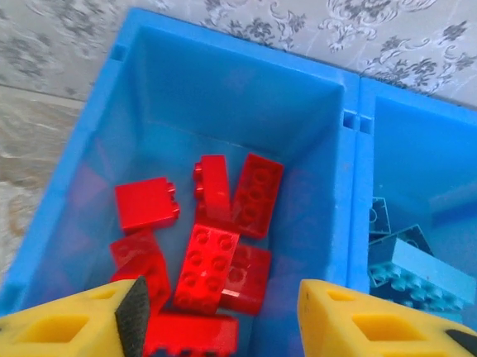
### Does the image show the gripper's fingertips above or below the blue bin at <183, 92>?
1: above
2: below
2: below

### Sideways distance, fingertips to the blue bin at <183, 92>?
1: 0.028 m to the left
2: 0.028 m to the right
1: 0.028 m to the left

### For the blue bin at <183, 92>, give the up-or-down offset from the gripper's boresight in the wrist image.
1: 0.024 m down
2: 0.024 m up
2: 0.024 m up

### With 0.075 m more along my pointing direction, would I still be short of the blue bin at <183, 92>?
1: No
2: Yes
2: Yes

